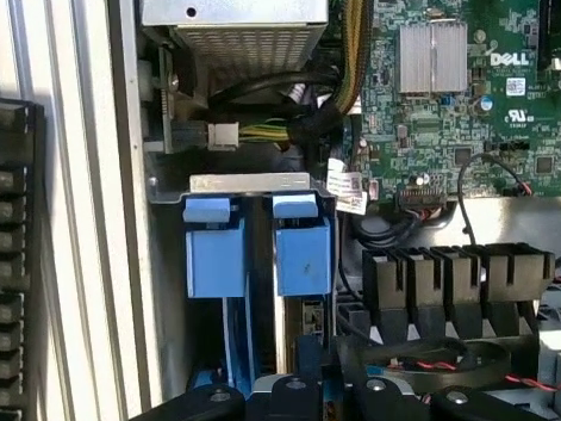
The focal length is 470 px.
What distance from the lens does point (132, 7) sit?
0.500 ft

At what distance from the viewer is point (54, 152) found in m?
0.33

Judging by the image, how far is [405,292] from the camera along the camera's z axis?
251 millimetres

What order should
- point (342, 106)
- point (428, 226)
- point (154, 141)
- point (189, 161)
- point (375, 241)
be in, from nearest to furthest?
1. point (154, 141)
2. point (189, 161)
3. point (342, 106)
4. point (375, 241)
5. point (428, 226)

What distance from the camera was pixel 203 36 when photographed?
172mm

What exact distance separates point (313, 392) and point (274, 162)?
0.17m

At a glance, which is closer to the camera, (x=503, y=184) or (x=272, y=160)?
(x=272, y=160)

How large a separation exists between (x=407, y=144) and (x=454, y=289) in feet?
0.35

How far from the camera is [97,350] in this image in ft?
1.16

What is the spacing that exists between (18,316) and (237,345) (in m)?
0.18

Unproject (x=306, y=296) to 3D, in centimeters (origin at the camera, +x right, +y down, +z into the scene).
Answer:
(1.1, 3.5, 19.0)

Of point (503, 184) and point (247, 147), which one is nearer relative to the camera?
point (247, 147)

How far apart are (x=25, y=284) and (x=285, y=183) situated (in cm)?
23.3

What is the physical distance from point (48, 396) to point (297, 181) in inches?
11.72

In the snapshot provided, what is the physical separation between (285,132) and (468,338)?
0.15 meters

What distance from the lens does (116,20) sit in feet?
0.50

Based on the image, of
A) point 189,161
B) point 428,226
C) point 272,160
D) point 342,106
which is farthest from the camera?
point 428,226

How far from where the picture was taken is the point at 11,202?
29.6 cm

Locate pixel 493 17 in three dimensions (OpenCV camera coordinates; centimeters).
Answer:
(14.1, -12.7, 30.3)

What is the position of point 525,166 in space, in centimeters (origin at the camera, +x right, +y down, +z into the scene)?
(17.0, -3.1, 31.9)

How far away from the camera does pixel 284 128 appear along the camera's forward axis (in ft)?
0.79

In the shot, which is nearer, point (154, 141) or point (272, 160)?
point (154, 141)

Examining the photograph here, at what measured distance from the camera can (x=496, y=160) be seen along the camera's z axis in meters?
0.31
